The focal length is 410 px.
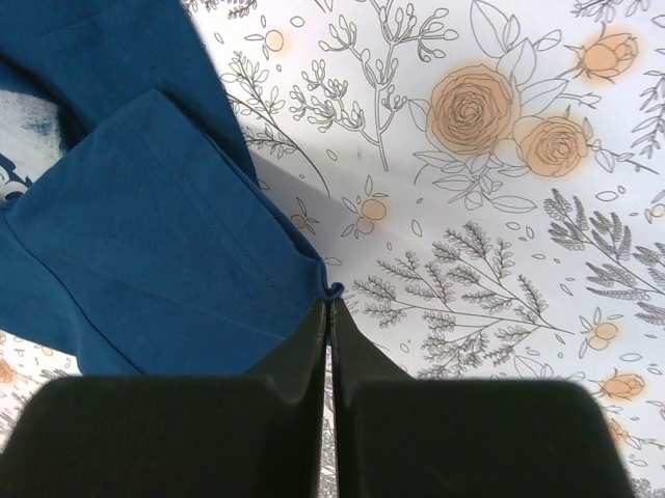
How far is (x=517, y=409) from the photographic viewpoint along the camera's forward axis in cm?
3.2

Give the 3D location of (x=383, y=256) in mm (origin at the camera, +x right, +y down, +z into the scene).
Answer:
(28, 2, 223)

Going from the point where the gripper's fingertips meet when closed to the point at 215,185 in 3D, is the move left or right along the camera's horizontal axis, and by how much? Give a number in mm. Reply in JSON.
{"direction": "left", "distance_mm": 59}

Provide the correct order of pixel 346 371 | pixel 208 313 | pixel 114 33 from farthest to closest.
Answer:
pixel 208 313
pixel 114 33
pixel 346 371

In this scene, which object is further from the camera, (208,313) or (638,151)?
(208,313)

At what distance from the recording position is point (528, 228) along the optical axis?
0.201 meters

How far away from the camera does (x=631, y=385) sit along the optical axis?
224 mm

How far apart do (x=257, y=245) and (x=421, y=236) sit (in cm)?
8.5

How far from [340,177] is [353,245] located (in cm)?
3.8

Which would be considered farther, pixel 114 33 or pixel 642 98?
pixel 114 33

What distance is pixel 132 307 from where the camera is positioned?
0.835 feet

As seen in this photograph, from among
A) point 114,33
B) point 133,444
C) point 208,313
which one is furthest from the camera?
point 208,313

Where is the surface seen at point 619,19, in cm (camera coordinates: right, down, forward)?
(11.4, -9.3, 16.0)

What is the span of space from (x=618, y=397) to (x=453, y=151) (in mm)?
171

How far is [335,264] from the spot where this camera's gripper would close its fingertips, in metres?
0.083

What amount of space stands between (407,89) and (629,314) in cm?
16.1

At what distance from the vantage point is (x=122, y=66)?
20.3cm

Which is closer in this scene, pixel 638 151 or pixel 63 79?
pixel 638 151

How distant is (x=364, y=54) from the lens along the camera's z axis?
0.184 m

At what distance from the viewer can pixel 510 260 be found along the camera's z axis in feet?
0.688

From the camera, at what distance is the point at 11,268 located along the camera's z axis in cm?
26.3

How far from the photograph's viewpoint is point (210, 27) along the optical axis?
0.631 feet

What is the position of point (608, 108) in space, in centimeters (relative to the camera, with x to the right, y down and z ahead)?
(11.8, -6.2, 17.3)

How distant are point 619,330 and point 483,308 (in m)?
0.070

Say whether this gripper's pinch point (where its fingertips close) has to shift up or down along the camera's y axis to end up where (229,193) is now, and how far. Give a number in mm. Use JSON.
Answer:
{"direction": "up", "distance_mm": 50}

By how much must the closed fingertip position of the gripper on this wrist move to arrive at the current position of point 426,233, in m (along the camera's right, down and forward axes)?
(0.050, -0.029, 0.064)

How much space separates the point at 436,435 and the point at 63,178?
0.841ft
